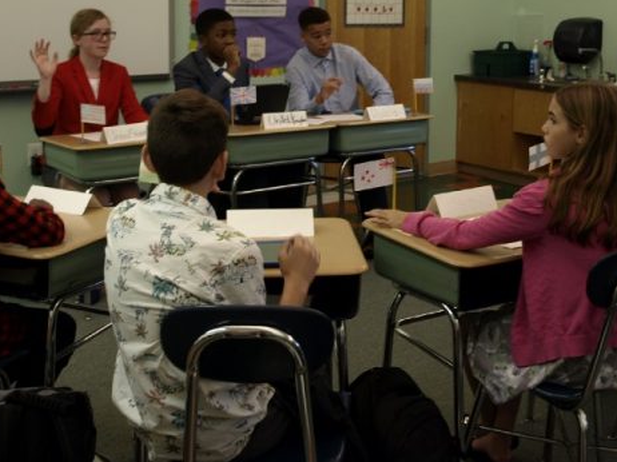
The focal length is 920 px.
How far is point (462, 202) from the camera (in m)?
2.78
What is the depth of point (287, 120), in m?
4.51
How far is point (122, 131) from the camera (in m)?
3.88
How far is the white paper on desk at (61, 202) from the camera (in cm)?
287.3
